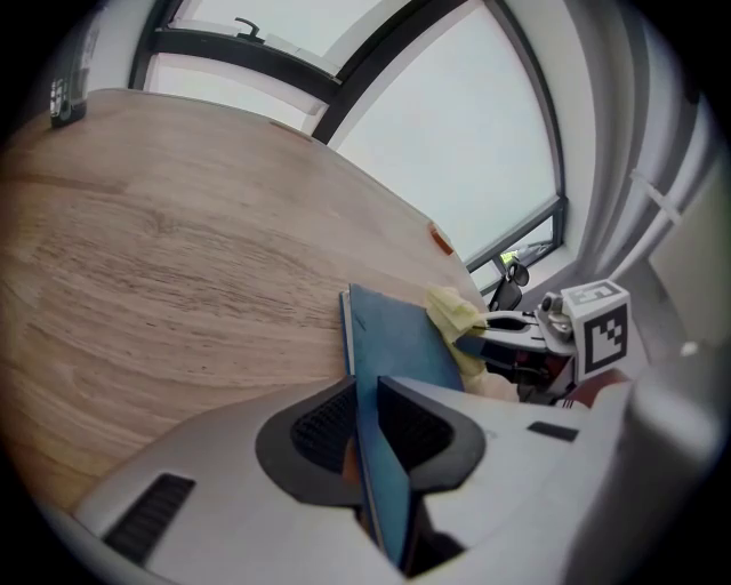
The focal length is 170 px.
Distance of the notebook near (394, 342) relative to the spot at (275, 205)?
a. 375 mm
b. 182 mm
b
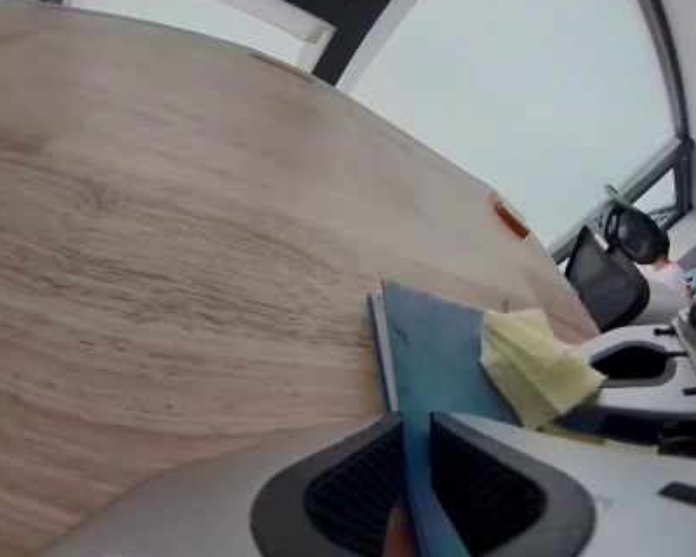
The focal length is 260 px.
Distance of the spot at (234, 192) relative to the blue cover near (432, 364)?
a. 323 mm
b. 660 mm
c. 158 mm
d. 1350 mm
c
